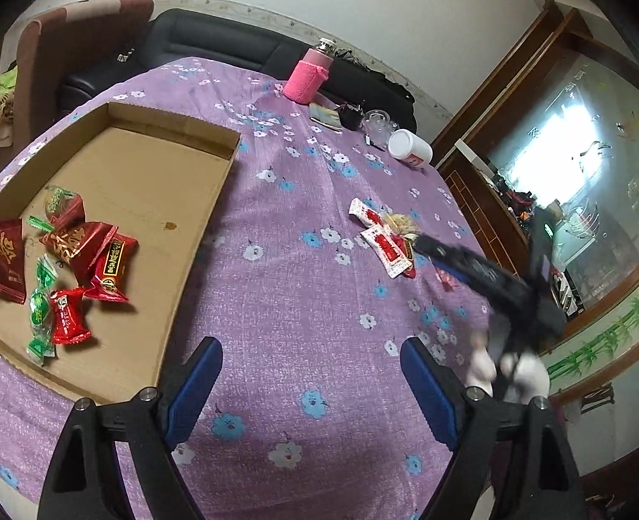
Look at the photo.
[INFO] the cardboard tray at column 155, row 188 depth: 21.5 centimeters
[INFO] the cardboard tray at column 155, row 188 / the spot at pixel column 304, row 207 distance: 17.7 centimeters
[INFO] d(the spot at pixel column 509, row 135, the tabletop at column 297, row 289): 176.5 centimeters
